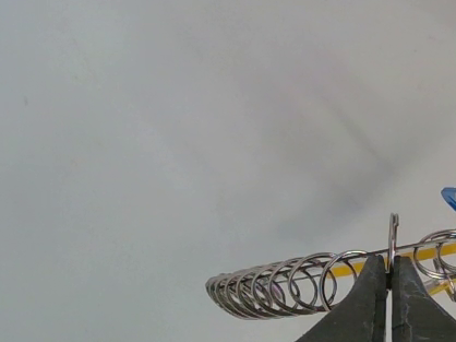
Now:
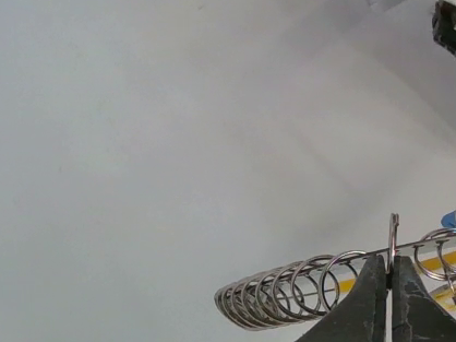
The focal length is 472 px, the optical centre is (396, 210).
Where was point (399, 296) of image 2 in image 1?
on the gripper
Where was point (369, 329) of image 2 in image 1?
on the gripper
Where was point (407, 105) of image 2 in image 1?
[416, 19]
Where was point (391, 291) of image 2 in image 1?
on the gripper
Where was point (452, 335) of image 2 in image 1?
on the gripper
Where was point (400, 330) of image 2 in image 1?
on the gripper
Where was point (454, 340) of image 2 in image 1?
on the gripper
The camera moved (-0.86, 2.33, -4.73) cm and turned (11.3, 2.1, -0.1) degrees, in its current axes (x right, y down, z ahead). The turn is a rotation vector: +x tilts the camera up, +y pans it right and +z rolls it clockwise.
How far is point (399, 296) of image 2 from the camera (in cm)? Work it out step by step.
In image 1: it moves with the camera, so can't triangulate
Depth by eye: about 10.7 cm
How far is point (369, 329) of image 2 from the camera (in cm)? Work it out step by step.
In image 1: it moves with the camera, so can't triangulate
Depth by eye: about 8.8 cm
